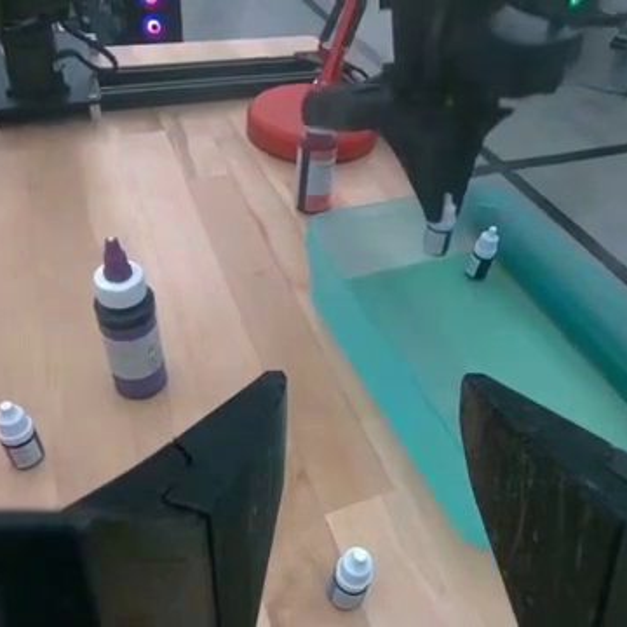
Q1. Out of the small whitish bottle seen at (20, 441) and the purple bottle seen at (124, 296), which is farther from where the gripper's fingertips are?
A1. small whitish bottle

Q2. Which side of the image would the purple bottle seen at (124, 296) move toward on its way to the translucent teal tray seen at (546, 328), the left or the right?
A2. right

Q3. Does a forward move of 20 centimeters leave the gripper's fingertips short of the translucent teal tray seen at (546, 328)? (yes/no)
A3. yes

